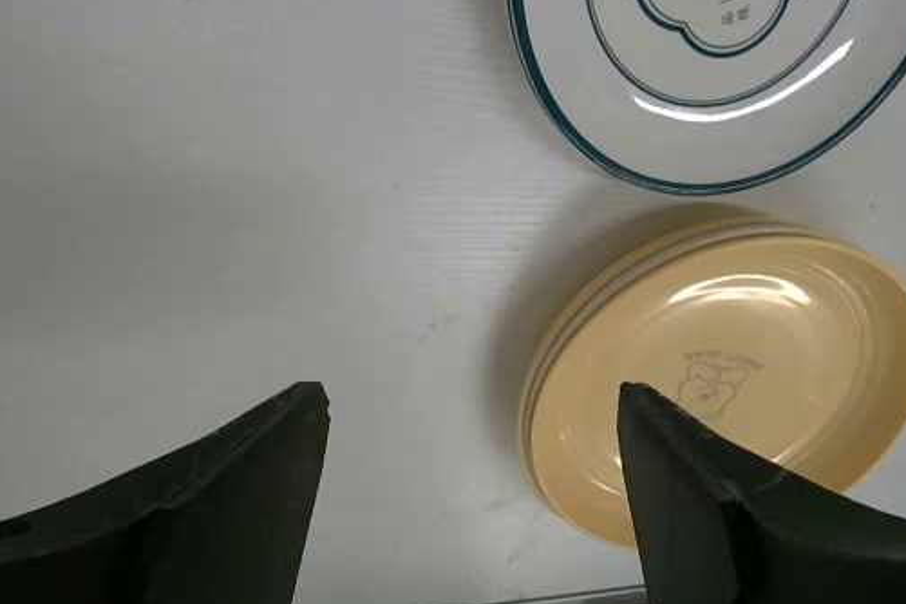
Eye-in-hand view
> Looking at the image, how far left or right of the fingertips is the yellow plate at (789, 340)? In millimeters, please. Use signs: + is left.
-160
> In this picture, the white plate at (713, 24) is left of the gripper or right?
right
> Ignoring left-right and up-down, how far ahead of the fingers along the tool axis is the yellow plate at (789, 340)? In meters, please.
0.141
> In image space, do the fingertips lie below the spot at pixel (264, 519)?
no
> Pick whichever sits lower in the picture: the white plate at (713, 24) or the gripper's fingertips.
the gripper's fingertips
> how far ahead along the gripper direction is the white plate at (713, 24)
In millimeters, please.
182
